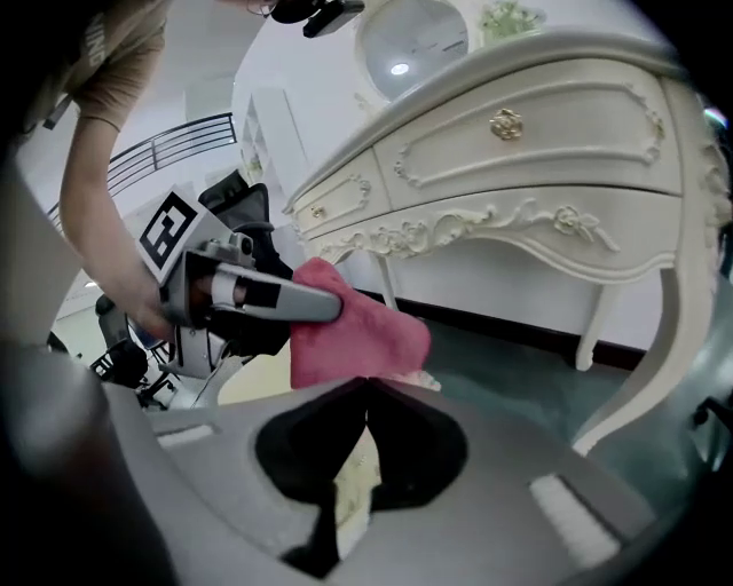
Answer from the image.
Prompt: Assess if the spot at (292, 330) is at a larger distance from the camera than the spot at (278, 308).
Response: yep

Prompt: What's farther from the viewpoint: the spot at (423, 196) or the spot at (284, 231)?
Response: spot at (284, 231)

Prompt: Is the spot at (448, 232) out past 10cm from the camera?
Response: yep

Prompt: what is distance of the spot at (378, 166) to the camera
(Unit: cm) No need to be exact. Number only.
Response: 26

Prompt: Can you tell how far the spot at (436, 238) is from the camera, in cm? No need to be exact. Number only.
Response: 25

